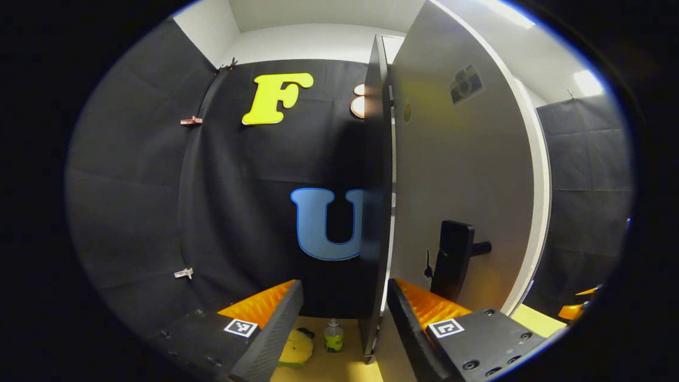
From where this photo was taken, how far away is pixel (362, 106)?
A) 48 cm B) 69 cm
B

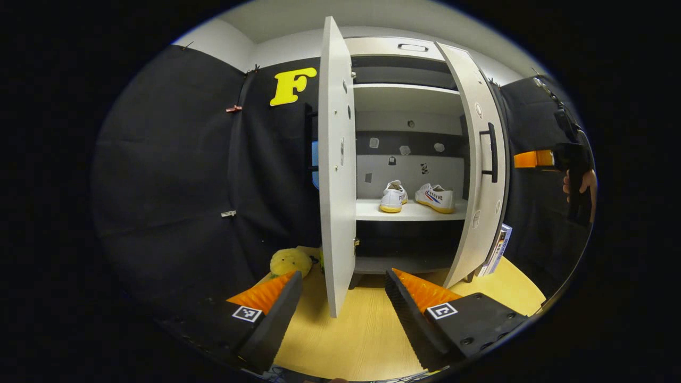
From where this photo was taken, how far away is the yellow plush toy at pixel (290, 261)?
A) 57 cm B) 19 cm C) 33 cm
A

